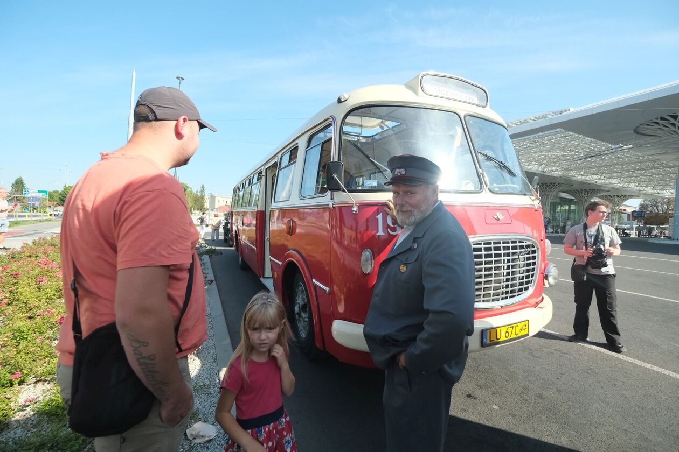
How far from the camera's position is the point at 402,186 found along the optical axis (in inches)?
85.5

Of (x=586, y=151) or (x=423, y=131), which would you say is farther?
(x=586, y=151)

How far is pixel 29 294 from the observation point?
17.0ft

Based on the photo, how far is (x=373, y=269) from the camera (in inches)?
115

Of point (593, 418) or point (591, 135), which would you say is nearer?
point (593, 418)

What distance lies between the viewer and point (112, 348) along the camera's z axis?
1258 mm

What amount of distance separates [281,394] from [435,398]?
1003mm

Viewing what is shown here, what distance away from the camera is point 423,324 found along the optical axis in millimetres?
1766

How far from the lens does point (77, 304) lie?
1.34 m

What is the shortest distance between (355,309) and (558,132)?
37.9 meters

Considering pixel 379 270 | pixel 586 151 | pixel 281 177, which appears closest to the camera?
pixel 379 270

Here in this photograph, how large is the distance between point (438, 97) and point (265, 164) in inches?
171

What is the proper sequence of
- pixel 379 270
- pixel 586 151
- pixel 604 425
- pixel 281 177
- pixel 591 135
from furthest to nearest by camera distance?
pixel 586 151, pixel 591 135, pixel 281 177, pixel 604 425, pixel 379 270

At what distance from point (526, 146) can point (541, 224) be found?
40616 millimetres

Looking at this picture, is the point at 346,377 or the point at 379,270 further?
the point at 346,377

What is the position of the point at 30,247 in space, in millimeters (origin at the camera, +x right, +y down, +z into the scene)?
(-8019, 553, 9430)

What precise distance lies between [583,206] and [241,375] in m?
71.9

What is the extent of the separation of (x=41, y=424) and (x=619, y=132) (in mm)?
40643

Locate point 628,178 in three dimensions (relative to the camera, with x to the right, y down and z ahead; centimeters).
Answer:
(4755, -786, 5978)

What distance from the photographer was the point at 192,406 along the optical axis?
151cm

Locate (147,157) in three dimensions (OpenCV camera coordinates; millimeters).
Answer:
(-771, -276, 1456)

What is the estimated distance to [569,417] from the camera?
10.7 ft

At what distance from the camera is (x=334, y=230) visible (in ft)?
11.0
